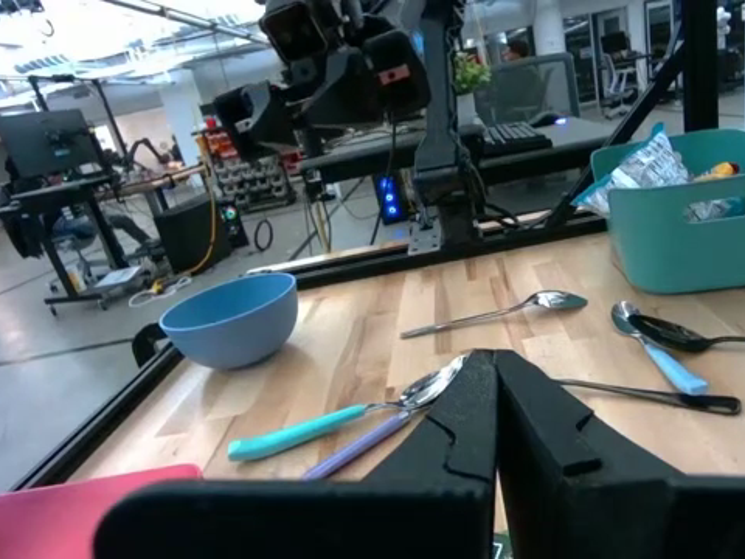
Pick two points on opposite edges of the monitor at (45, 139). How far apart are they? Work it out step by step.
True span ≈ 37.6 cm
Edge pixels: (43, 112), (49, 173)
Apparent span = √((49 - 43)² + (173 - 112)²) = 61 px
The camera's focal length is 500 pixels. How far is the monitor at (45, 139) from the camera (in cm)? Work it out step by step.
Depth = focal length · true span / apparent span = 500 · 37.6 / 61 = 308.2 cm
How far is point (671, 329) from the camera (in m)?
0.437
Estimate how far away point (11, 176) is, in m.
2.901
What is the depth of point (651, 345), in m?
0.420
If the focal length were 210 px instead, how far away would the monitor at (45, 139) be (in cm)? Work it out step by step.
Depth = focal length · true span / apparent span = 210 · 37.6 / 61 = 129.4 cm
